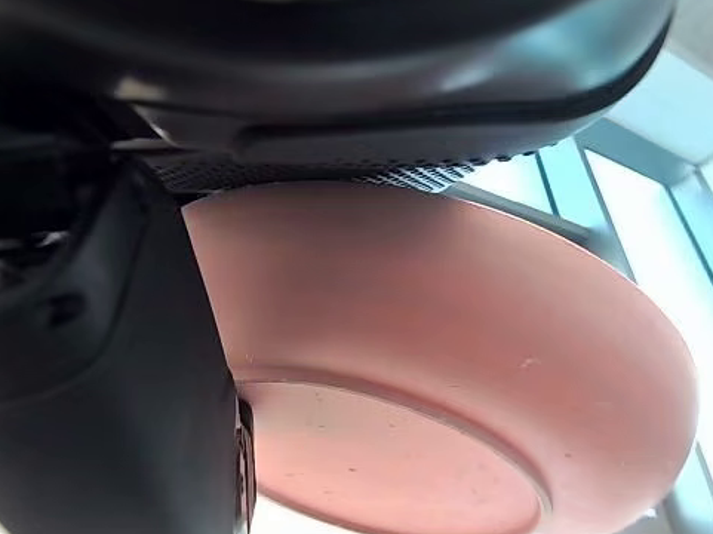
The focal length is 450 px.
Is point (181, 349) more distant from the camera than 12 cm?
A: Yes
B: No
B
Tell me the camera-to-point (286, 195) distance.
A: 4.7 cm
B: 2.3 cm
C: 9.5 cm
C
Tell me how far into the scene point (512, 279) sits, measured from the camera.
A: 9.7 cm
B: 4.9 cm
A
